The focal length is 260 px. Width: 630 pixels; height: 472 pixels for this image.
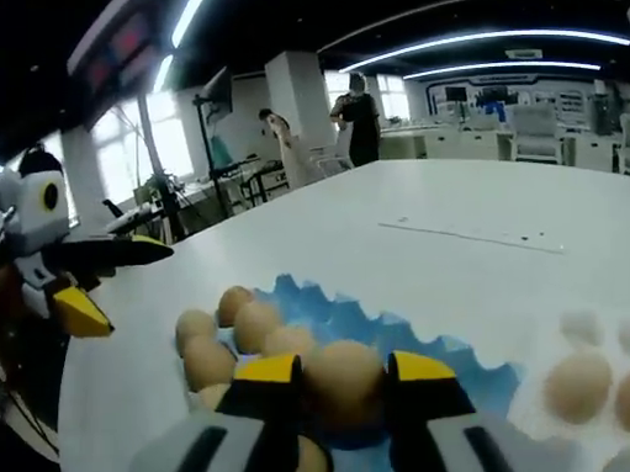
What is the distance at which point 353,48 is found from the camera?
397.3 centimetres

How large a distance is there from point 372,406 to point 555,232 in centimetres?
35.2

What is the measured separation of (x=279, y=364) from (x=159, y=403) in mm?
173

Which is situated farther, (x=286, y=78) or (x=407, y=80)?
(x=407, y=80)

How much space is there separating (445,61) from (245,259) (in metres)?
6.68

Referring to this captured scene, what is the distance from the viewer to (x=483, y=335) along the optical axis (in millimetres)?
158

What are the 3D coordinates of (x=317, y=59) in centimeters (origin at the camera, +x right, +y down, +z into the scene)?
(-4.6, -313.9, 385.1)

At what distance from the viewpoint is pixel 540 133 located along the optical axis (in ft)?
4.59

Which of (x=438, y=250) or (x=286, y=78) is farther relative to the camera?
(x=286, y=78)

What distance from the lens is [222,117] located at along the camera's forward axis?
5.280ft

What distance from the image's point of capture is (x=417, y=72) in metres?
5.02

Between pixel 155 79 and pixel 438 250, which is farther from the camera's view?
pixel 155 79

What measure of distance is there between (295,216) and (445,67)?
646.5cm

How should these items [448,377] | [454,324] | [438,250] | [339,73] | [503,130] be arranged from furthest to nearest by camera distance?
1. [339,73]
2. [503,130]
3. [438,250]
4. [454,324]
5. [448,377]

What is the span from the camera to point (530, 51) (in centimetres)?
283.9

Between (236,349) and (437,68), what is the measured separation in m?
6.83

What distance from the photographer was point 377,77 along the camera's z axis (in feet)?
17.01

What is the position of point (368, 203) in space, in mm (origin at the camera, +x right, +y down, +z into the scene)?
(112, -68, 538)

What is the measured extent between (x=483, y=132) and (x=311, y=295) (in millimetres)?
2399

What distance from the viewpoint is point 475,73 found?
4.64 metres

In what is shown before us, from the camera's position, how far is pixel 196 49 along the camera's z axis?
272.5 centimetres

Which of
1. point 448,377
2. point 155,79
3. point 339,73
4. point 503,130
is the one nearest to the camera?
point 448,377

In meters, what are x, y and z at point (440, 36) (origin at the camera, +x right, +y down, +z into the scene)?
(2.069, -3.531, 3.116)
